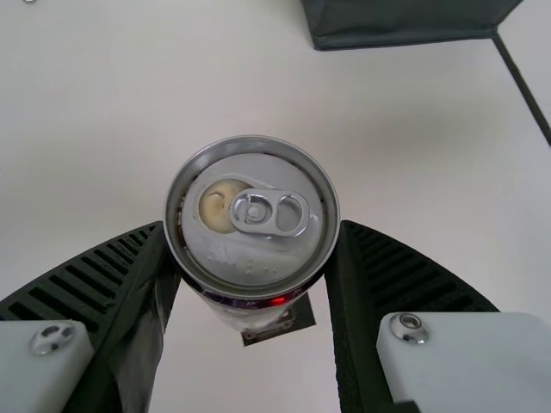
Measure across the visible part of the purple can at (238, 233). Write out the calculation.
True span ~ 5.9 cm
Endpoints: (188, 283), (314, 160)
Span in the image = sqrt((314 - 188)**2 + (283 - 160)**2) = 176 px
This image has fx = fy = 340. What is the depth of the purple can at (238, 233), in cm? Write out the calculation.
Distance = focal length * true span / span in the image = 340 * 5.9 / 176 = 11.4 cm
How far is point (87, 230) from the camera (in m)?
0.31
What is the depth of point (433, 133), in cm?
41.9
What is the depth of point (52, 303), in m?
0.08
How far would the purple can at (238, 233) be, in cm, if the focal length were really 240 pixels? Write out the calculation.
Distance = focal length * true span / span in the image = 240 * 5.9 / 176 = 8.0 cm
